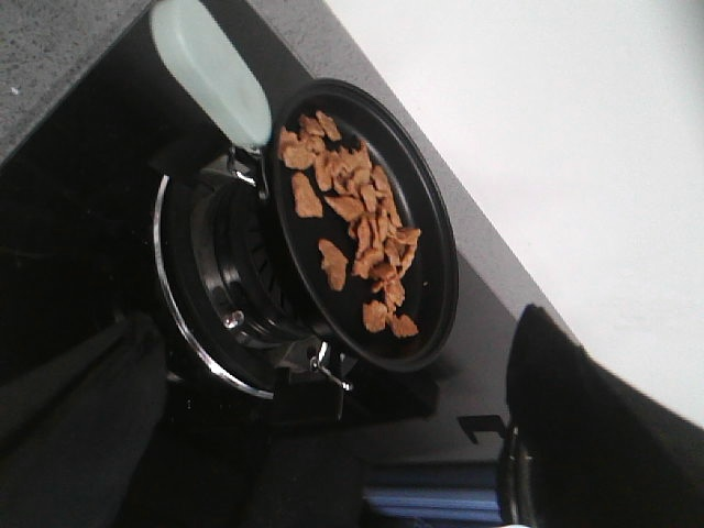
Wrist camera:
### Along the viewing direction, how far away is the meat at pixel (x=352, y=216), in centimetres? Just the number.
30.1

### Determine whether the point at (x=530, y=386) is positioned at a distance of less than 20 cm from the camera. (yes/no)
Yes

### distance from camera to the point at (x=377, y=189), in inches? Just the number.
13.1

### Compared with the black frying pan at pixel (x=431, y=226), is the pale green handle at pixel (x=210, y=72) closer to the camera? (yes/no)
Yes

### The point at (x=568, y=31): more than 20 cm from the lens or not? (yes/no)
Yes

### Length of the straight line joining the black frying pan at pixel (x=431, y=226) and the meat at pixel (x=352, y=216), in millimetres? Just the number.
82

